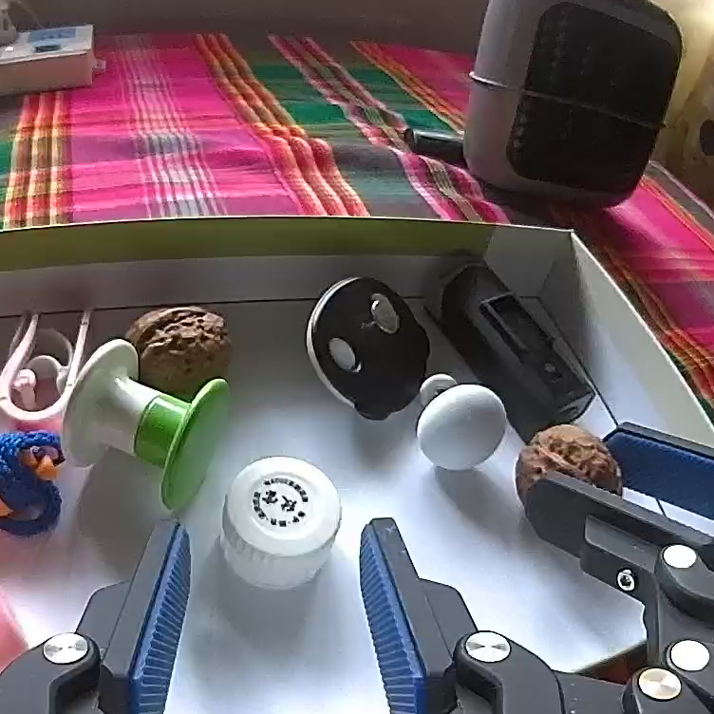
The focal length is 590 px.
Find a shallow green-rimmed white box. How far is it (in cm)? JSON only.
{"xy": [275, 673], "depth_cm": 12.1}
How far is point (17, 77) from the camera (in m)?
0.30
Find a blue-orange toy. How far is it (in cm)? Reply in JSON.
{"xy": [7, 477], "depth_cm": 12.7}
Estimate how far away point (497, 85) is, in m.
0.24
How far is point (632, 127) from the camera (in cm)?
24.5
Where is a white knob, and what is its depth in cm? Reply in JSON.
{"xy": [460, 424], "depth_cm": 15.0}
